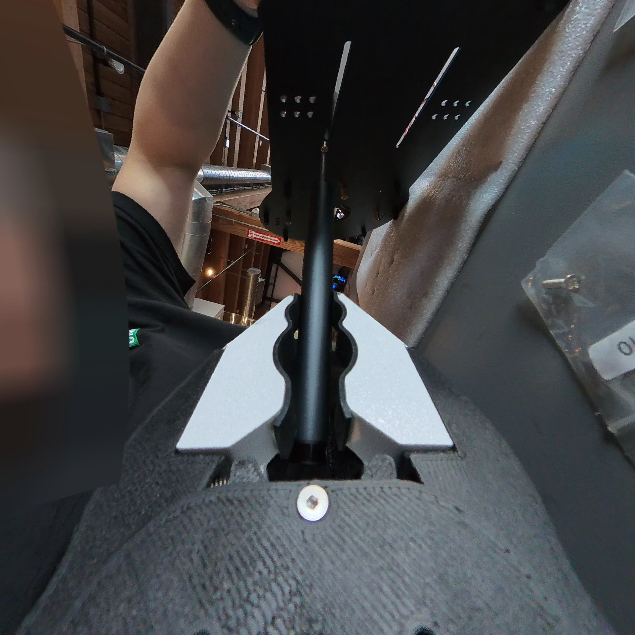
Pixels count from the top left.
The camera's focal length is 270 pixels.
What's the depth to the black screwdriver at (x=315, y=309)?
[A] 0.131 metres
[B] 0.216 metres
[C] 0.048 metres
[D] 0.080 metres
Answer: A
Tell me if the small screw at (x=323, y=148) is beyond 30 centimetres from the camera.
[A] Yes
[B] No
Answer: B
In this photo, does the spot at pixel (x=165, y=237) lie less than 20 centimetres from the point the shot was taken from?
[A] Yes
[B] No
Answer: B
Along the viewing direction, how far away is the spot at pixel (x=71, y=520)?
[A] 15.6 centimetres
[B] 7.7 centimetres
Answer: A
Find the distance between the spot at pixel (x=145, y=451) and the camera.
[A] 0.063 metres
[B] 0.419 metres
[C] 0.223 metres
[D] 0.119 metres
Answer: A
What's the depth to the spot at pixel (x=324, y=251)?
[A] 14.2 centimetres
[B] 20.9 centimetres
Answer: A
